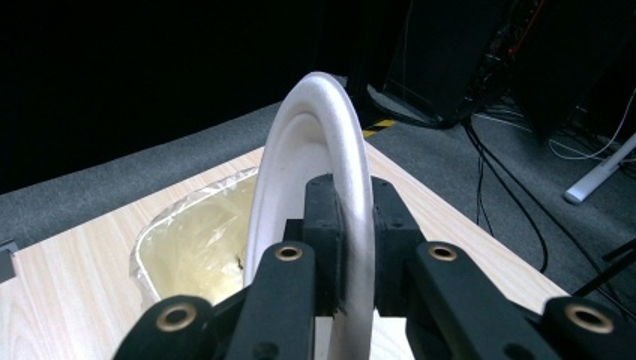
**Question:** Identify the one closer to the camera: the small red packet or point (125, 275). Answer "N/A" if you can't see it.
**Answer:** N/A

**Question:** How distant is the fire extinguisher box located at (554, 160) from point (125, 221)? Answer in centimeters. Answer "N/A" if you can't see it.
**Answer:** N/A

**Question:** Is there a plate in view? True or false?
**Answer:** true

